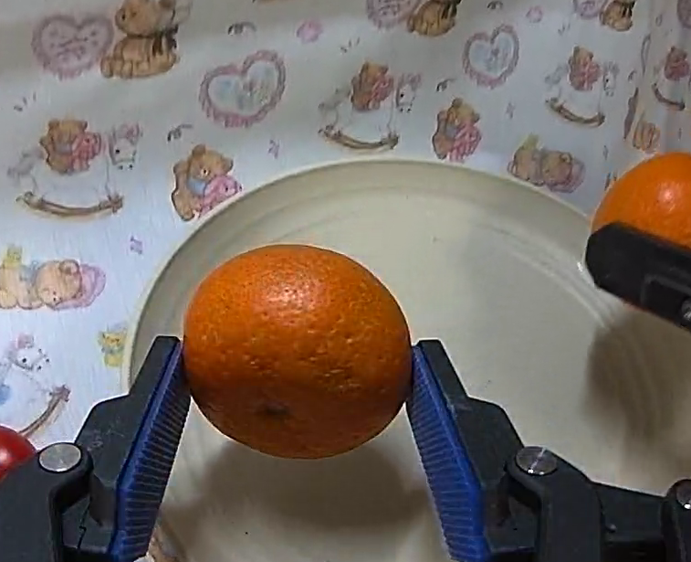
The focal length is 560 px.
1. Find the depth of the white plate @ (x=477, y=236). Round it.
23 centimeters.
2. Distance of pixel (x=476, y=171) from the lens? Round it.
23 centimeters.
3. Camera-to-pixel (x=291, y=466) range? Round it.
16 centimeters.
4. is pixel (x=201, y=444) nearer to camera compared to pixel (x=217, y=423)
No.
